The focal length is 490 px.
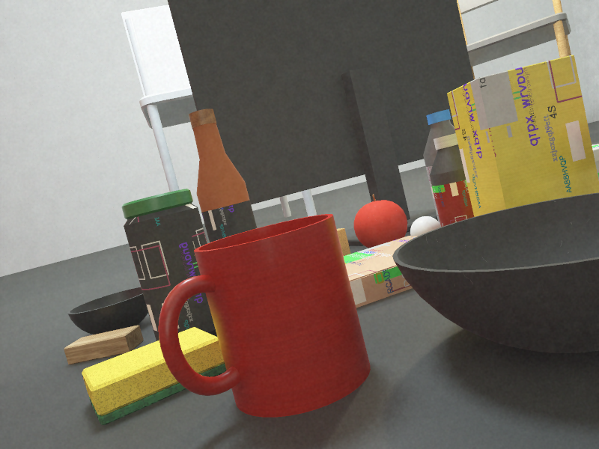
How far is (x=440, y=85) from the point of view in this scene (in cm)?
94.2

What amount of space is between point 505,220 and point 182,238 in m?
0.28

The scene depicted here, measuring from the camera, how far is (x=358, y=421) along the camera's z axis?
0.797 feet

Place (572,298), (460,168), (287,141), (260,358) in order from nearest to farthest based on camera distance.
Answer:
(572,298), (260,358), (460,168), (287,141)

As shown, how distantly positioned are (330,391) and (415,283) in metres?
0.08

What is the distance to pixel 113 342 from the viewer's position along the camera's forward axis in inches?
18.99

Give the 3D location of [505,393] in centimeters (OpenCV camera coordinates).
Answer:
(9.9, 8.1, 23.5)

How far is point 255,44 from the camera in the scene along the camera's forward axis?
762 mm

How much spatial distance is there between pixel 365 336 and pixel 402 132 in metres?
0.60

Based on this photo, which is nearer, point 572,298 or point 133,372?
point 572,298

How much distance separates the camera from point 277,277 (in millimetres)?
260

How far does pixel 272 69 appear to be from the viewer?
0.78 m

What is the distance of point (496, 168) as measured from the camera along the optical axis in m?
0.43

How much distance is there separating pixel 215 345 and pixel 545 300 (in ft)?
0.75

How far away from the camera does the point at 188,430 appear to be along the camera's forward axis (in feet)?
0.92

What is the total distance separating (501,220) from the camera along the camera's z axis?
377mm

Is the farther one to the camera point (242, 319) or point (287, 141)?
point (287, 141)

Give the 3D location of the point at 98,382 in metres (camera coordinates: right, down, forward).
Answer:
(-0.133, 0.105, 0.323)

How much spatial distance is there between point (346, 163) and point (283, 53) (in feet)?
0.68

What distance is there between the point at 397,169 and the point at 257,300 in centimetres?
63.4

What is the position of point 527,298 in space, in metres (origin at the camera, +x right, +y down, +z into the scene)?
(0.102, 0.033, 0.219)

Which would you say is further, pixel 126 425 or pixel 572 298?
pixel 126 425

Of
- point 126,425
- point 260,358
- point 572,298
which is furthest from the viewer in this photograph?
point 126,425
